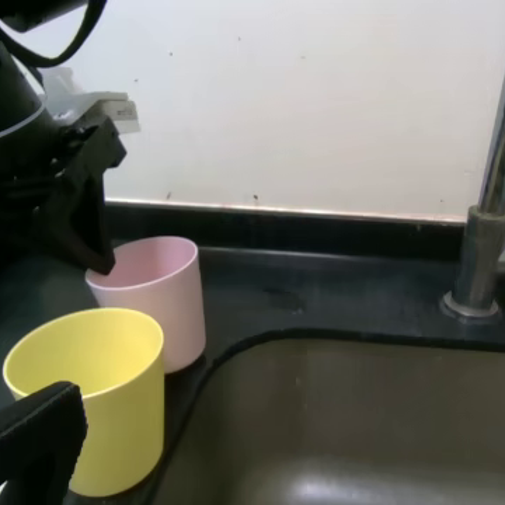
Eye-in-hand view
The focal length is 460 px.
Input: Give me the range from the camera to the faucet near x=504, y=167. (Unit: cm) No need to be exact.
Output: 38 centimetres from the camera.
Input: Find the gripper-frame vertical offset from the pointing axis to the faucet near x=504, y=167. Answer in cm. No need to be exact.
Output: Move the gripper 4 centimetres down.
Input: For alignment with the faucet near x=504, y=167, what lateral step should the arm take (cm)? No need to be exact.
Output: Estimate: 16 centimetres right.
